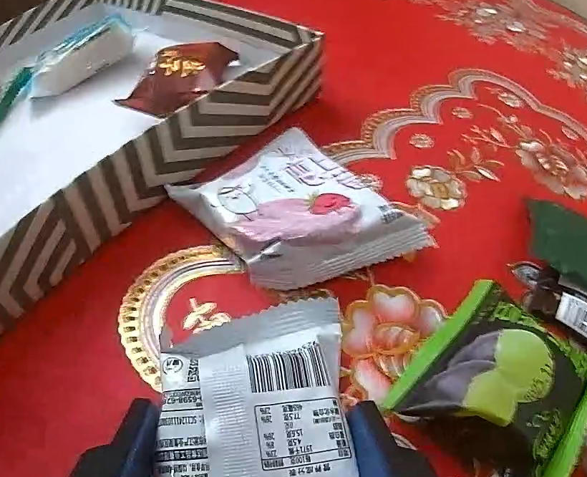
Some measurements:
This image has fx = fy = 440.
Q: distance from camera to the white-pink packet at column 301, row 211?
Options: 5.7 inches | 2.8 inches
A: 5.7 inches
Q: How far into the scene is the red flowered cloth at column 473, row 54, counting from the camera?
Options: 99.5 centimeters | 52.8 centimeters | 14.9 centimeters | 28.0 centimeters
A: 28.0 centimeters
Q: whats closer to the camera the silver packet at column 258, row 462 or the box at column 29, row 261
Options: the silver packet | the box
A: the silver packet
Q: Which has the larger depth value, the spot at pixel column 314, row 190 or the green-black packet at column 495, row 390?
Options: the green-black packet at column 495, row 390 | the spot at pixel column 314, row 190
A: the spot at pixel column 314, row 190
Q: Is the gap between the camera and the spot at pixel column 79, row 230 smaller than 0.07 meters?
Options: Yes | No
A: No
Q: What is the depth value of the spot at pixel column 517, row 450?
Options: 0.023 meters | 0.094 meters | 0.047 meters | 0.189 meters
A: 0.094 meters
